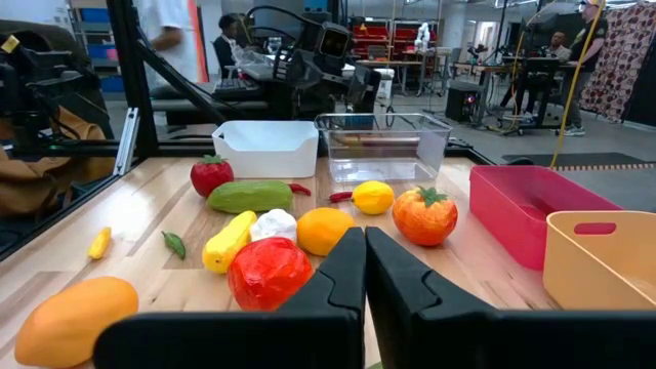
### A vertical partition drawn in the image halfway between the red tomato at pixel x=212, y=173 and the red pepper at pixel x=340, y=196 splits the picture in two. Which part holds the red tomato at pixel x=212, y=173: left or right?
1. left
2. right
1.

### In a Ken Burns effect going from the orange tomato at pixel x=424, y=211 to the red tomato at pixel x=212, y=173, does the view drift right or left?
1. left
2. right
1.

### If I drag the orange fruit at pixel x=324, y=224 straight toward the orange tomato at pixel x=424, y=211, which way does it move in the image, right or left?
1. right
2. left
1.

